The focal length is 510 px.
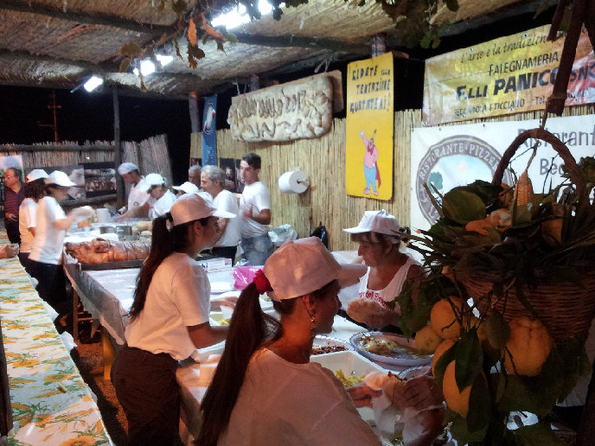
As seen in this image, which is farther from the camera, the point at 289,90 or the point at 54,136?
the point at 54,136

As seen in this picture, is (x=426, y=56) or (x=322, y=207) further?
(x=322, y=207)

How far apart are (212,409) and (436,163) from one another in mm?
3731

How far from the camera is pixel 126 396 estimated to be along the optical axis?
2.71 metres

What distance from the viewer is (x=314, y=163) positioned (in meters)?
6.80

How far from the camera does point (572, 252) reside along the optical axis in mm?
923

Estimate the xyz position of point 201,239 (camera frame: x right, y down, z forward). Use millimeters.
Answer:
(-551, 96, 2896)

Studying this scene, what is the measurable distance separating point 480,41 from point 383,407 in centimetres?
421

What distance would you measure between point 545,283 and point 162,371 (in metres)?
2.19

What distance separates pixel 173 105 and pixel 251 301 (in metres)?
10.3

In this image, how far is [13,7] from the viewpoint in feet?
13.7

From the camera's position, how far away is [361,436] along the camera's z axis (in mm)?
1350

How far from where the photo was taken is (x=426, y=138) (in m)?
4.82

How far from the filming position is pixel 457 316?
3.37ft

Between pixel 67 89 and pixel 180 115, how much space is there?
232 cm

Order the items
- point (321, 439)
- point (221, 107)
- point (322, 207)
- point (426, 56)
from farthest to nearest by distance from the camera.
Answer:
point (221, 107)
point (322, 207)
point (426, 56)
point (321, 439)

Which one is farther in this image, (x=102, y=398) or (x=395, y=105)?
(x=395, y=105)

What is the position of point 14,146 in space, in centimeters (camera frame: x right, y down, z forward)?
(-521, -141, 931)

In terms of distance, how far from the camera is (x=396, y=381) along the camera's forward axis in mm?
1872

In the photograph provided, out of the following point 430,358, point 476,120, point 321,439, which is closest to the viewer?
point 321,439

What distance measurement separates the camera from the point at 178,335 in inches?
106

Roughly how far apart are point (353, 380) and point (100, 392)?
3350 mm

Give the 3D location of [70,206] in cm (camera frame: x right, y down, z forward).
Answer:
(-453, -34, 1010)
